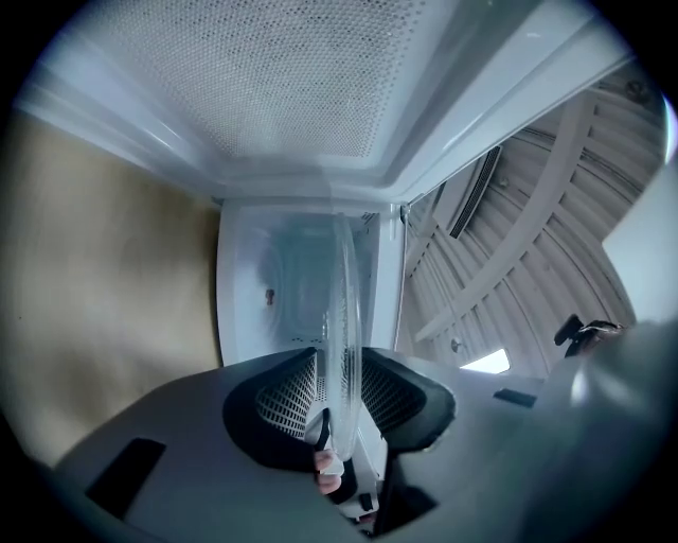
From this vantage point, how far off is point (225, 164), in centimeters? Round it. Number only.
10
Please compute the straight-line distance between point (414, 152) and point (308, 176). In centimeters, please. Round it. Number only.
9
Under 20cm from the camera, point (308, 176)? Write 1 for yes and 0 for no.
1
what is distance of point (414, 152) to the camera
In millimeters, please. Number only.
83
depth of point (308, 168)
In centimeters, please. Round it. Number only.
12
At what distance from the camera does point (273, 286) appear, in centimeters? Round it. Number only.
32
